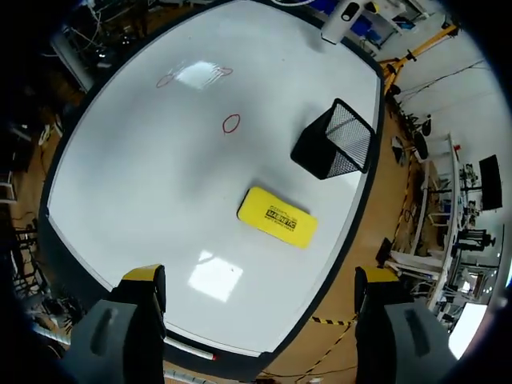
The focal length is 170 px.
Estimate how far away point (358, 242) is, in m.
1.23
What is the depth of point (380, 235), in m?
1.30
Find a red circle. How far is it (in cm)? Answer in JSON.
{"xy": [235, 115], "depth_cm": 24.4}
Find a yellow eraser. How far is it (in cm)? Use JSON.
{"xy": [266, 212], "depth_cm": 21.9}
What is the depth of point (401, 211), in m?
1.42
